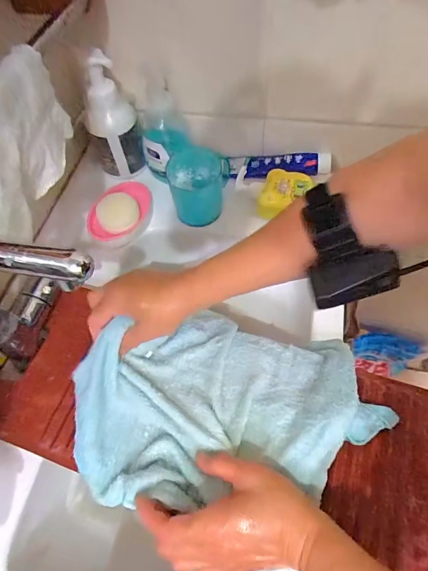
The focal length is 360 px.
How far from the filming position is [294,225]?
12.53 inches

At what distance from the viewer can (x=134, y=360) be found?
41.3cm

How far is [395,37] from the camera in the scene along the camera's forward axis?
1.510ft

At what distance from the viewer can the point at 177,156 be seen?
560mm

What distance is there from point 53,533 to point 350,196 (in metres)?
0.48

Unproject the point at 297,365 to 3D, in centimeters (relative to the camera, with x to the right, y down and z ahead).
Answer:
(9.6, 9.2, 41.7)

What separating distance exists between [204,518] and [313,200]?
0.29 meters

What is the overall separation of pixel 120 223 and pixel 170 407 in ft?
1.01

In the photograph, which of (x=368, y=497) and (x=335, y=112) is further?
(x=335, y=112)

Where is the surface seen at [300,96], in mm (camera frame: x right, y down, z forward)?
(130, -286, 546)

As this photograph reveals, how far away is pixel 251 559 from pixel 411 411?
0.22m

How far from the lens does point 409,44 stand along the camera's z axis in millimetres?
467

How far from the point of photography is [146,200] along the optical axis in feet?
1.95

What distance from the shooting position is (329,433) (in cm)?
35.1

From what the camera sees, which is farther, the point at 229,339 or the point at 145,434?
the point at 229,339

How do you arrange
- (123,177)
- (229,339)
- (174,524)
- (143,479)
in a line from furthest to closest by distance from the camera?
1. (123,177)
2. (229,339)
3. (143,479)
4. (174,524)

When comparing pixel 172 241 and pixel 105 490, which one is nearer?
pixel 105 490

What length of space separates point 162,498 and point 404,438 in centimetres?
25.2

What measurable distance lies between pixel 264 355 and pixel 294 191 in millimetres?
274

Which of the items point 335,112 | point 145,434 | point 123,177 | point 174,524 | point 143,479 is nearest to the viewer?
point 174,524

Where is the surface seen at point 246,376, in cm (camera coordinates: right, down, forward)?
(3.7, 10.3, 41.1)

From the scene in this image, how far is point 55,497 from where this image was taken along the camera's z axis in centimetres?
49.3

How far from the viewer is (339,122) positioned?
0.57 metres
